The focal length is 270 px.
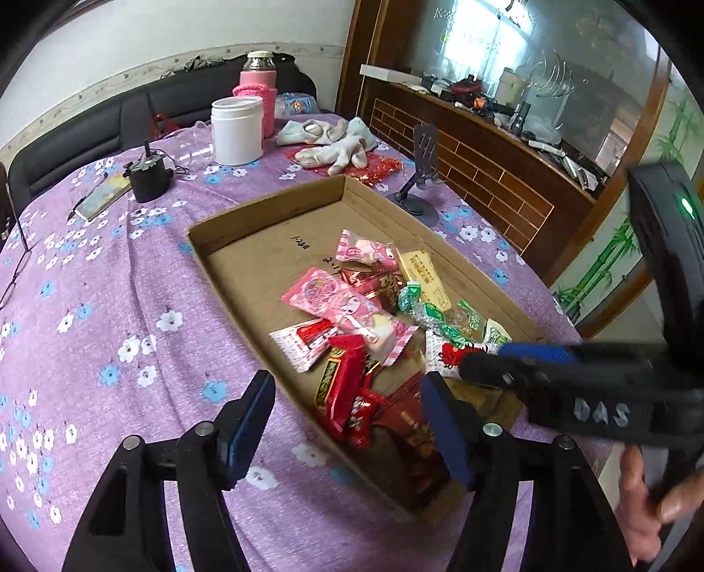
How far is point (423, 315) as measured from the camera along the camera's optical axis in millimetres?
212

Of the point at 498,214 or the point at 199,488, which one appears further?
the point at 498,214

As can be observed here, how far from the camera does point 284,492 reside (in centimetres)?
14.2

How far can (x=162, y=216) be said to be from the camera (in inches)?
10.67

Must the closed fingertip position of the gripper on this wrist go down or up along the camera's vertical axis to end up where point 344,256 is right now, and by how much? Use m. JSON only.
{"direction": "up", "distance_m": 0.078}

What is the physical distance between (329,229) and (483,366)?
0.228m

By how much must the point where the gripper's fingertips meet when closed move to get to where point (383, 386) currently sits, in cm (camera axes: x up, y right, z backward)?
(-2.8, 2.8, -6.8)

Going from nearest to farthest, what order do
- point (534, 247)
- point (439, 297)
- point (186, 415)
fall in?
1. point (186, 415)
2. point (439, 297)
3. point (534, 247)

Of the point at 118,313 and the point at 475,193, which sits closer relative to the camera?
the point at 118,313

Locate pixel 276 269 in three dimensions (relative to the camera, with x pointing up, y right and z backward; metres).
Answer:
(0.033, -0.068, -0.251)

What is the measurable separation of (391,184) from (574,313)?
943 millimetres

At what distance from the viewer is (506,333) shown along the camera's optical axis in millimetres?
231

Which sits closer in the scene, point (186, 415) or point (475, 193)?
point (186, 415)

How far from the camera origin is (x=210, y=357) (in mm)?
192

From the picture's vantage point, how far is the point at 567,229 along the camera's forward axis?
0.624 metres

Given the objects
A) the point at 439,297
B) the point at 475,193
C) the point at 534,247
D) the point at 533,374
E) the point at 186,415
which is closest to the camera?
the point at 533,374

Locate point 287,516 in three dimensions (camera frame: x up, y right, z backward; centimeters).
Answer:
(-13.8, -3.9, -13.2)

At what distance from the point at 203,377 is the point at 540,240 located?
97.2 centimetres

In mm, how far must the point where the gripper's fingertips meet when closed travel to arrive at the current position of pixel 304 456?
80

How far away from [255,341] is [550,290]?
3.682 ft

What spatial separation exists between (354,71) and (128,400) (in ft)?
5.677

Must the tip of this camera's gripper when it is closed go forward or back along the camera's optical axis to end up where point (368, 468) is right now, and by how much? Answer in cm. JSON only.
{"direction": "forward", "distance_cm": 3.0}

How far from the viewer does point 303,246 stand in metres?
0.275

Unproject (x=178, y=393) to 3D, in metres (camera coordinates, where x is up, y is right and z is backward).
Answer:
(-0.068, -0.128, -0.168)

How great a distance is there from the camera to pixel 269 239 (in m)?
0.274

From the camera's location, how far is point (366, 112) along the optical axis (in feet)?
3.845

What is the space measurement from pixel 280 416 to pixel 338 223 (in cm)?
22.3
